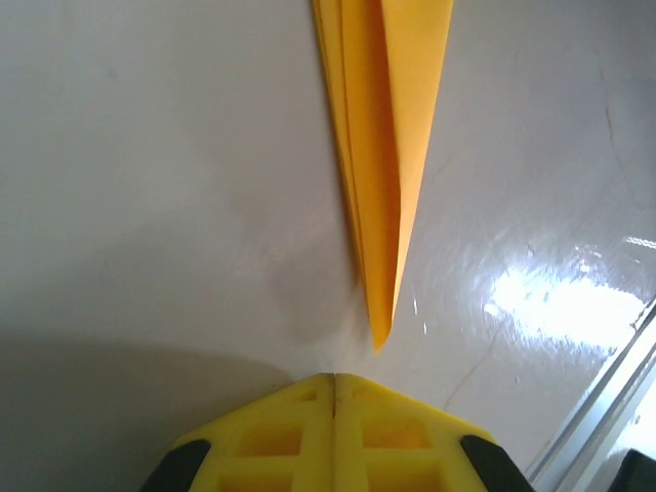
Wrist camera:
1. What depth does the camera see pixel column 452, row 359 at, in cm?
Around 12.2 cm.
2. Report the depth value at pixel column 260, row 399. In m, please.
Around 0.078 m.
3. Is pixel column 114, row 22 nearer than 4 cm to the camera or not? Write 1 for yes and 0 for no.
0
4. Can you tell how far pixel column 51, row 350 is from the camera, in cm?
Around 6.2 cm.
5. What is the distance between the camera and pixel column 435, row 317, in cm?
Around 11.3 cm.
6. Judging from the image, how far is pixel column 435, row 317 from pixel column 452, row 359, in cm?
Around 1.9 cm.
